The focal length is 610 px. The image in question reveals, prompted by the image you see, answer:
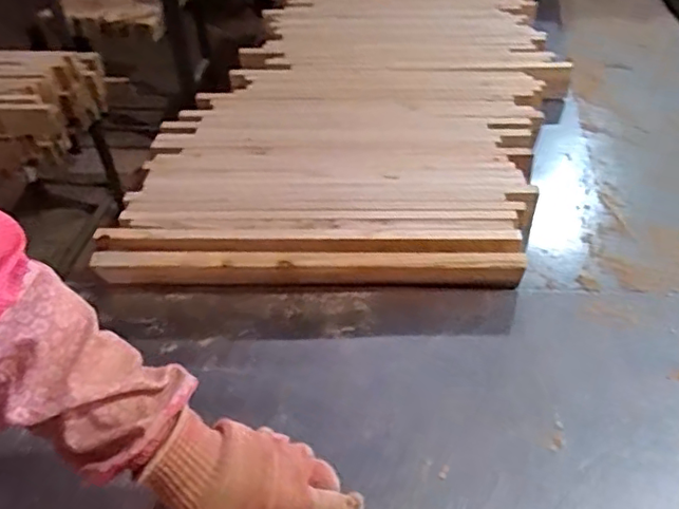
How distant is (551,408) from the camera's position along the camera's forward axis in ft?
1.95

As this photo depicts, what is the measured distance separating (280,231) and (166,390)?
309 mm

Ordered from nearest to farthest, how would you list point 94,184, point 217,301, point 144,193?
point 217,301
point 144,193
point 94,184

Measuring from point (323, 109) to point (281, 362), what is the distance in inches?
20.38

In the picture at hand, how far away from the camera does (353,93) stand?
3.433 feet

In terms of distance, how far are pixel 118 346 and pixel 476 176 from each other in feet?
1.71

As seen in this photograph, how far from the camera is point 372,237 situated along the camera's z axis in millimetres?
734

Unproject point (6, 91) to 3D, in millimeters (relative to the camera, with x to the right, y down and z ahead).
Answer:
(-711, -350, 1362)

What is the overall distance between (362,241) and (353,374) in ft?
0.53

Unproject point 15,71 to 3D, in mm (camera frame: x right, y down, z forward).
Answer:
(-717, -406, 1407)

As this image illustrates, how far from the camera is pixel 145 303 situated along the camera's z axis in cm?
73.5

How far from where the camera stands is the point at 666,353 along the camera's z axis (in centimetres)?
63.7

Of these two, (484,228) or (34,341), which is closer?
(34,341)

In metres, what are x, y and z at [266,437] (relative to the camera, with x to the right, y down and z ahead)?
(-0.060, 0.151, 0.511)

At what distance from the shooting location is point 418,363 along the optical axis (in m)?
0.64

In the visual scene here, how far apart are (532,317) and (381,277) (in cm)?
17.7

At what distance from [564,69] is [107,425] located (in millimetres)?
984

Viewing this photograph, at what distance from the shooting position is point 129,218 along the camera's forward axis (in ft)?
2.52

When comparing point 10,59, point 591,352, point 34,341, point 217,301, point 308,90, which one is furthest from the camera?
point 10,59

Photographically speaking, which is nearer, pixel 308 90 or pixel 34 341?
pixel 34 341

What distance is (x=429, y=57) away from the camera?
1.15 meters

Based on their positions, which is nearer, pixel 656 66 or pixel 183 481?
pixel 183 481

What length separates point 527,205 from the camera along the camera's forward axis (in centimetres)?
75.9
